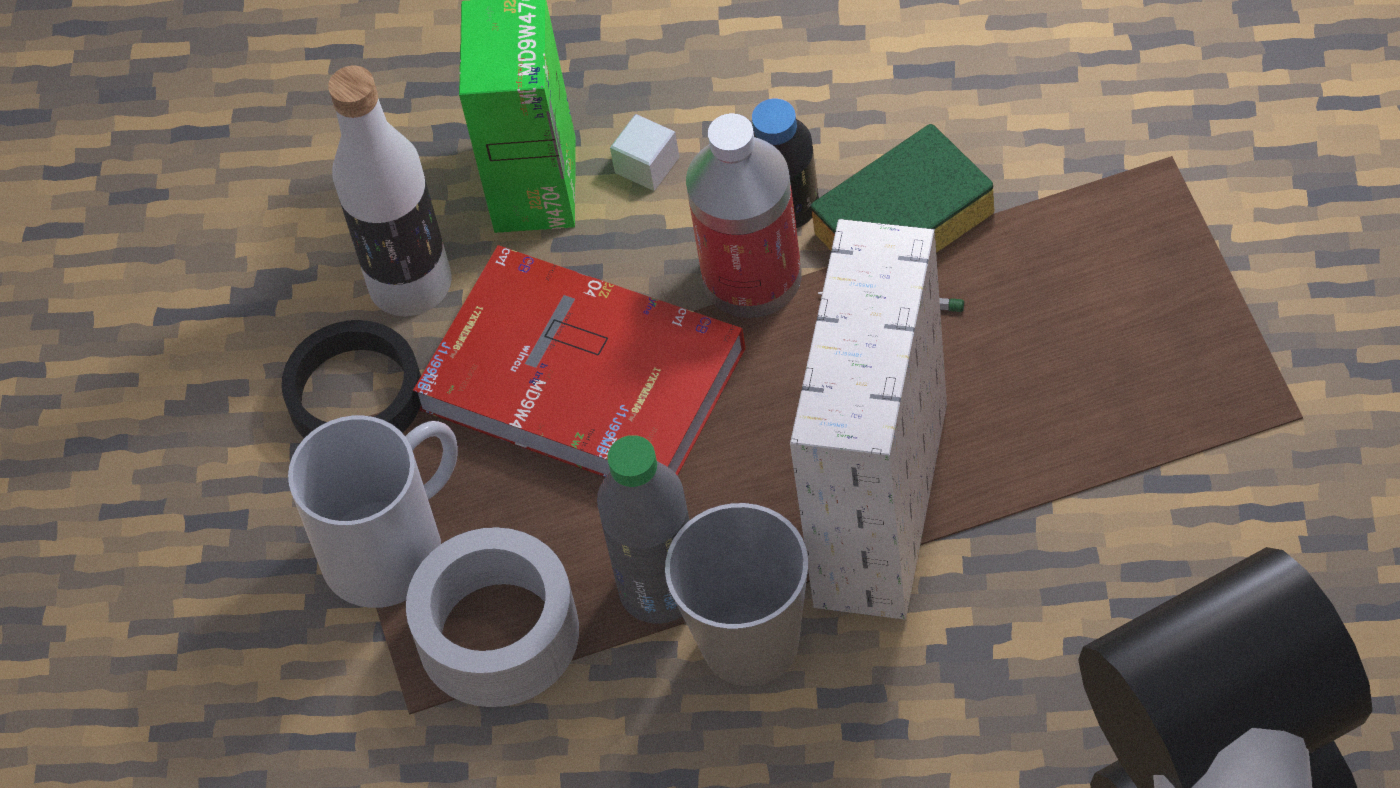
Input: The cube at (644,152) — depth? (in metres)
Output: 2.50 m
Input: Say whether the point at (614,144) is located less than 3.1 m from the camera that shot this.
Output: yes
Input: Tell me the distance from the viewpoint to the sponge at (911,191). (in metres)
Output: 2.45 m
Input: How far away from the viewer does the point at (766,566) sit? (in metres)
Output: 2.29 m
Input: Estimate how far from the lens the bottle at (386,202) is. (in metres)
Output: 2.37 m
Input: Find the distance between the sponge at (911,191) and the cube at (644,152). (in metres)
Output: 0.19 m
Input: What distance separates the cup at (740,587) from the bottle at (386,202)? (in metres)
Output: 0.35 m
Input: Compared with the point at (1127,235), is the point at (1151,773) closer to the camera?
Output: yes
